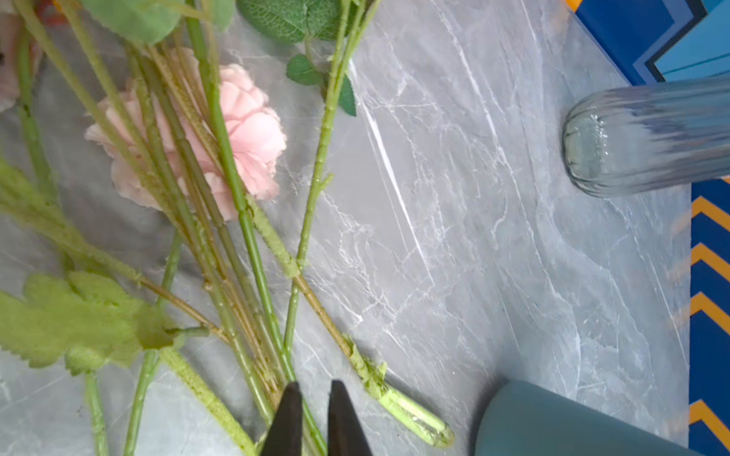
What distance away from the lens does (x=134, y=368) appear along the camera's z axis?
0.143 m

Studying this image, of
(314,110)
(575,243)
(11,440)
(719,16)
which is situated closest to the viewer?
(11,440)

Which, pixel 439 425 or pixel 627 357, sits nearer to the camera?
pixel 439 425

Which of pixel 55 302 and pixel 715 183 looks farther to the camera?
pixel 715 183

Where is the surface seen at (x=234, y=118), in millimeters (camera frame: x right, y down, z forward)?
(-54, -42, 132)

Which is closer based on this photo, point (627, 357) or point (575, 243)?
point (575, 243)

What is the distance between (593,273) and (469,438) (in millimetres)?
251

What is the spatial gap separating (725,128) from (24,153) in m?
0.466

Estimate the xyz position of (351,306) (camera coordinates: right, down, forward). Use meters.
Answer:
(-0.010, 0.045, 0.219)

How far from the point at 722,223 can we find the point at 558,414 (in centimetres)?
67.0

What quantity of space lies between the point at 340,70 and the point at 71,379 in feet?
0.613

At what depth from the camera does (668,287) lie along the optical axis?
0.592 metres

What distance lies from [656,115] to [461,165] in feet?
0.620

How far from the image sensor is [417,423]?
246mm

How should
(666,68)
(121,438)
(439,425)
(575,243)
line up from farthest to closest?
1. (666,68)
2. (575,243)
3. (439,425)
4. (121,438)

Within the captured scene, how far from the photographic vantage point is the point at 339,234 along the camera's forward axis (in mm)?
214

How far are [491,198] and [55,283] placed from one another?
30.0 centimetres

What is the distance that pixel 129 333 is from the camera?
0.108 meters

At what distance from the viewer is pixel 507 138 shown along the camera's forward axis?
0.331 m

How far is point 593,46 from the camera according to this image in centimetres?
45.6

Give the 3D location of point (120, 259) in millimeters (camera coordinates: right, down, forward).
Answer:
(-108, 13, 139)

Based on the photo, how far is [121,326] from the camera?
106 millimetres

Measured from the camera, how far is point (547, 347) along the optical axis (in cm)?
36.7
